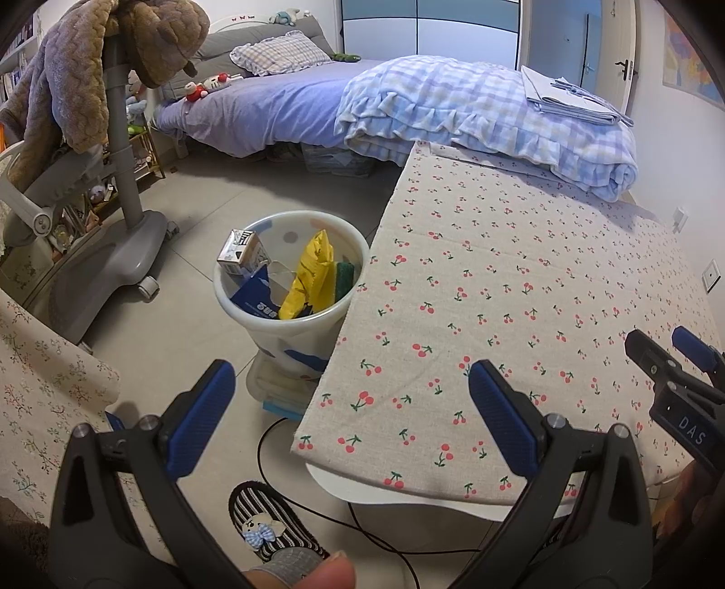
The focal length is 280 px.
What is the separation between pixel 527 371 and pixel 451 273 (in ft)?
0.427

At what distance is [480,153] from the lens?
46.7cm

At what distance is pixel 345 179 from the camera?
1.034 metres

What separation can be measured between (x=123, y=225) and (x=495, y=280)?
113.8 centimetres

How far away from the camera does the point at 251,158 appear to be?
121.1cm

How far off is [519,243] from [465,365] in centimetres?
20.1

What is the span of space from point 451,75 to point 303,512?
908 millimetres

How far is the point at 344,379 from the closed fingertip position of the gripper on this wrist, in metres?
0.092

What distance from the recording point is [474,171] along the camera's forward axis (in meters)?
0.443

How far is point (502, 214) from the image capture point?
356mm

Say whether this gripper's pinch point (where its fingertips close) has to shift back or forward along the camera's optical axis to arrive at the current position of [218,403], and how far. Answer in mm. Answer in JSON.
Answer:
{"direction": "back", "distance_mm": 45}

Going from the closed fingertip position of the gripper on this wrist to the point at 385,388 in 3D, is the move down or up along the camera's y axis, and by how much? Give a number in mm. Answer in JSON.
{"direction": "down", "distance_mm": 46}

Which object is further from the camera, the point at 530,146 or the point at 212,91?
the point at 212,91

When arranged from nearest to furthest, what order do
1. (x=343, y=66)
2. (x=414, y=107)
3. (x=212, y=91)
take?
(x=414, y=107) < (x=212, y=91) < (x=343, y=66)

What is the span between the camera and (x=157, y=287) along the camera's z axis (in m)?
0.688

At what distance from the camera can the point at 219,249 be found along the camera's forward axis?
798 mm

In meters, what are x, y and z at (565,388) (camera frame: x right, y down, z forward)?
(0.197, 0.095, 0.188)

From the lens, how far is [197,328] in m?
0.610

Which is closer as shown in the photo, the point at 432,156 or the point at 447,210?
the point at 447,210

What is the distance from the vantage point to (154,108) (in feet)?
3.626

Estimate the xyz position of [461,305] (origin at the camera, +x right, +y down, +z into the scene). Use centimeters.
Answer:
(10.7, 1.9, 25.7)

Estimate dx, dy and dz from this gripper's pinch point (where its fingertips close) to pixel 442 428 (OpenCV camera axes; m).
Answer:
(0.068, 0.072, 0.051)

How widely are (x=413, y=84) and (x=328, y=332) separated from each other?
0.546 meters

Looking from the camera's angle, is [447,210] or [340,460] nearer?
[340,460]

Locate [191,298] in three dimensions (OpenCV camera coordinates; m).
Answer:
(-0.435, 0.036, 0.673)

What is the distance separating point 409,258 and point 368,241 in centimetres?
50.3

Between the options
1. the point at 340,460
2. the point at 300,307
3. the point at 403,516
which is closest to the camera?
the point at 340,460
